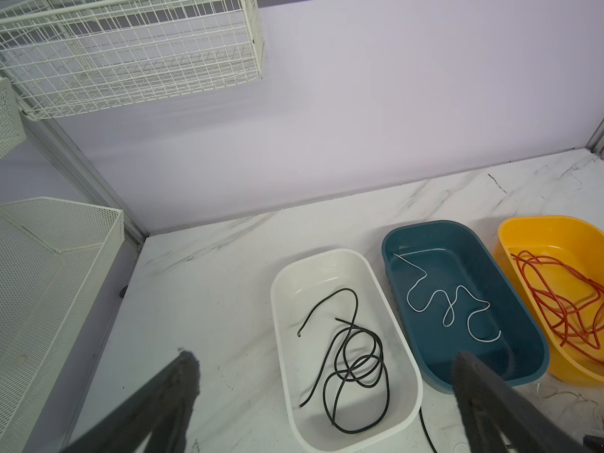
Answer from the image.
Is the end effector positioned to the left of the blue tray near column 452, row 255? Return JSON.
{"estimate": true}
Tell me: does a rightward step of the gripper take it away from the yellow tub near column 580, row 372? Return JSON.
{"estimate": false}
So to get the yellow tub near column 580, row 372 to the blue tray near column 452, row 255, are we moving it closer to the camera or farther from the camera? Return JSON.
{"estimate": "farther"}
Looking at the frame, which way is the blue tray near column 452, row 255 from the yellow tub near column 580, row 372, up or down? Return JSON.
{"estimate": "up"}
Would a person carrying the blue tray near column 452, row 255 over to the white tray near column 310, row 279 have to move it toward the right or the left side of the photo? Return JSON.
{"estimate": "left"}
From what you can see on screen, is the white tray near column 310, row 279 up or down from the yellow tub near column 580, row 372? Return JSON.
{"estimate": "up"}
